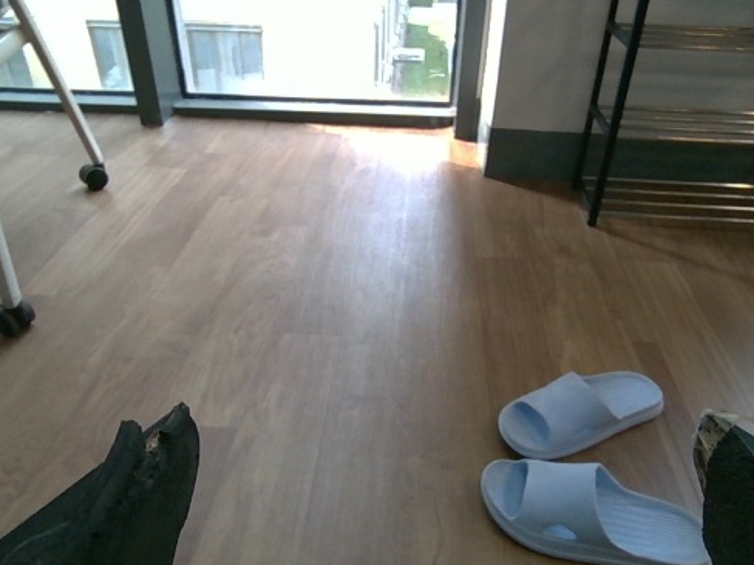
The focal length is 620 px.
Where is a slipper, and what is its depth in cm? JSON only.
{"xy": [567, 510], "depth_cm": 63.5}
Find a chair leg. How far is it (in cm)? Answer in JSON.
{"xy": [11, 317], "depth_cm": 92.0}
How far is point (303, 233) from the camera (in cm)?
120.9
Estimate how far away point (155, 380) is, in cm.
84.6
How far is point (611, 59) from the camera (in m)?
1.27
